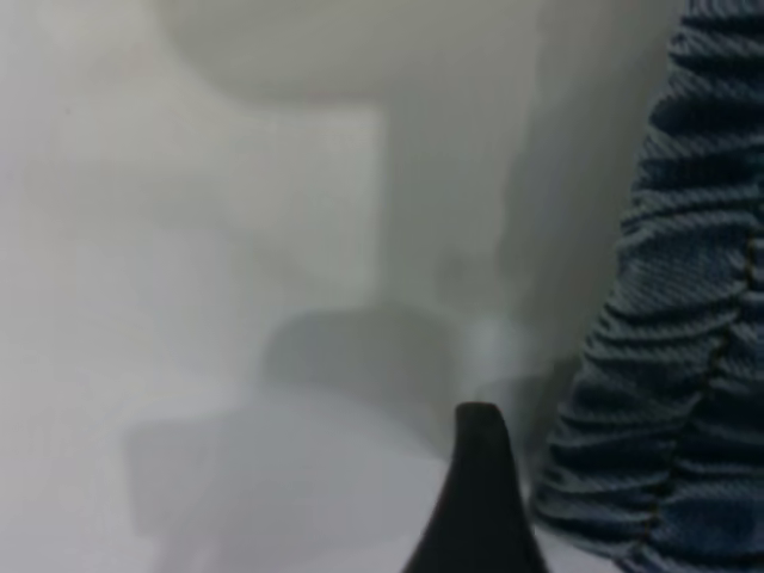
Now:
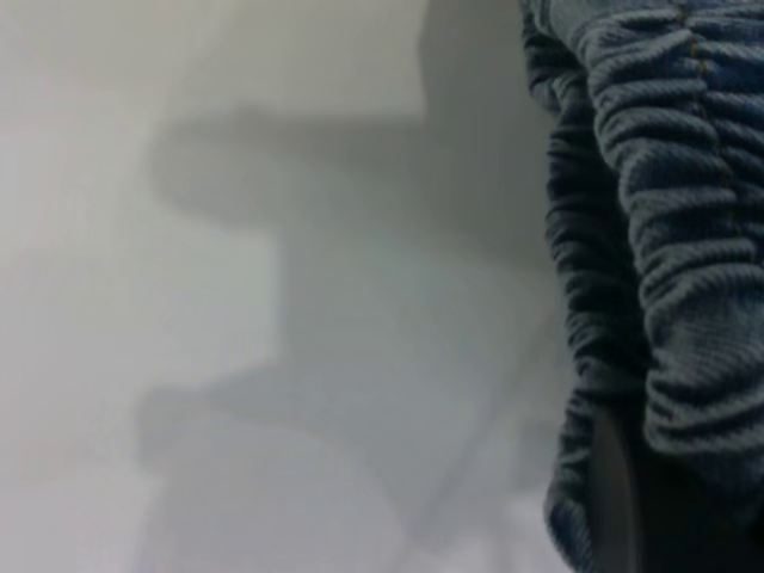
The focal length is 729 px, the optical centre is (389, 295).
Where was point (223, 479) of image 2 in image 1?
[241, 470]
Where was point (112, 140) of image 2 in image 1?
out of view
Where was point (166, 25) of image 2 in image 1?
out of view
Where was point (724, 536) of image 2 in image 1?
on the gripper
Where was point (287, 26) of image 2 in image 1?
out of view
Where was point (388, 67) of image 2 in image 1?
out of view
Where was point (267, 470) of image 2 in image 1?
[312, 460]
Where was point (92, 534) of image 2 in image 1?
[37, 543]
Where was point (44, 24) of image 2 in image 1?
out of view
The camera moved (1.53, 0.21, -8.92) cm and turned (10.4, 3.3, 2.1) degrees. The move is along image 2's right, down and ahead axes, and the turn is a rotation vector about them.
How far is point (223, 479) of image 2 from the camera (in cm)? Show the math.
Match in image 1: (241, 470)
Lens distortion: small
Corrected for the turn = (241, 470) rotated by (-10.4, -3.3, -2.1) degrees = (195, 628)
Shift in y = 628 − 479 = 149 px
Pixels from centre = 628 − 295 = 333 px
Depth = (focal length × move down − pixels from centre × move ahead) / shift = (729 × 0.21 − 333 × (-8.92)) / 149 = (153.09 − (-2970.36)) / 149 = 3123.45 / 149 = 21.0 cm
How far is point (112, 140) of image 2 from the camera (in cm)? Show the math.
Match in image 1: out of view, so can't triangulate
Depth ≈ 19.4 cm
